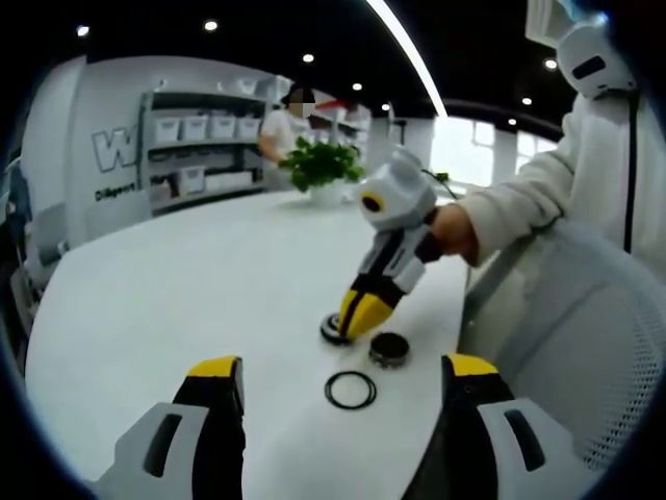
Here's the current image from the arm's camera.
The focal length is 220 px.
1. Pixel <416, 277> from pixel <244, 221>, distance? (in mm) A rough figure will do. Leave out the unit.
654
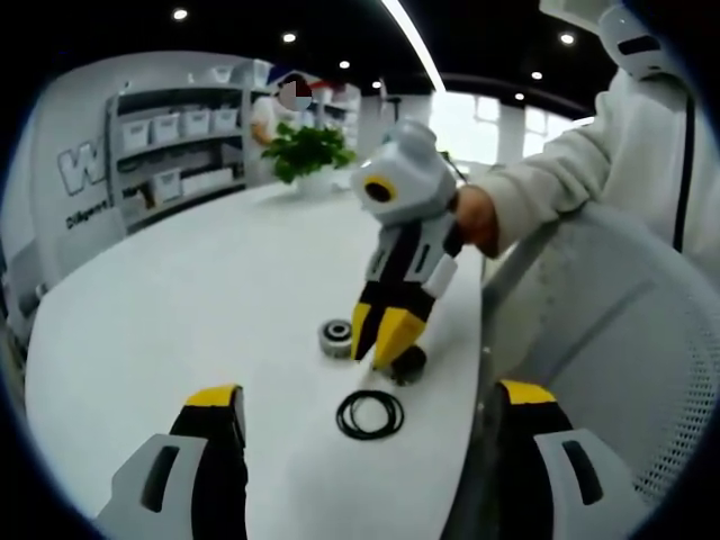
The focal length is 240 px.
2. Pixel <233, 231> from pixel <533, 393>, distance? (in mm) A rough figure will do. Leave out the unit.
662
